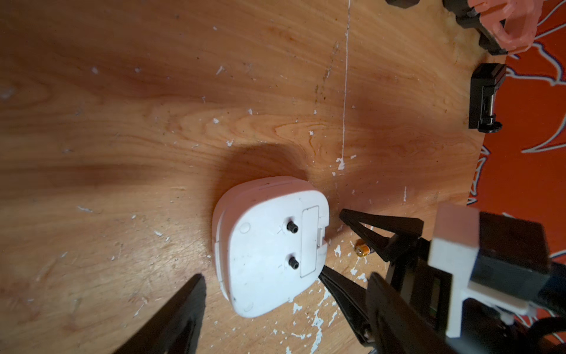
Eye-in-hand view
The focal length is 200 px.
[INFO] lateral move to align with the tiny dark cylindrical battery (millimeters): 103 right
[INFO] the alarm lateral displacement relative to the gripper (millimeters): 12 left
[INFO] the tiny dark cylindrical battery offset from the fingertips along pointing direction (millimeters): 129
